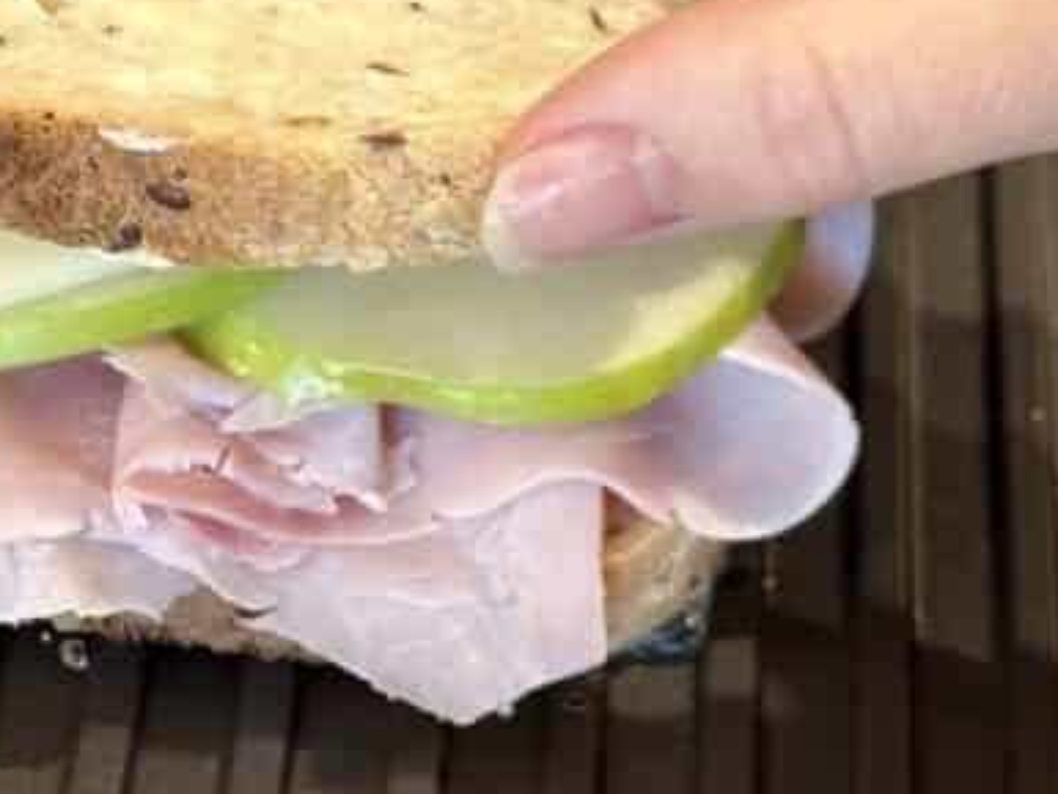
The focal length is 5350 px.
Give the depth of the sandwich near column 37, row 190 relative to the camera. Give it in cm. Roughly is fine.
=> ~47cm
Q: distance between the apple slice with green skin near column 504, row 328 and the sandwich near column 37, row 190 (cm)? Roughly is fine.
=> ~4cm
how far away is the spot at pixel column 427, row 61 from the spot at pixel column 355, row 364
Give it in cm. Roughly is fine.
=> ~3cm
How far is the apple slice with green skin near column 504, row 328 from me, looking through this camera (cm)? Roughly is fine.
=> ~47cm
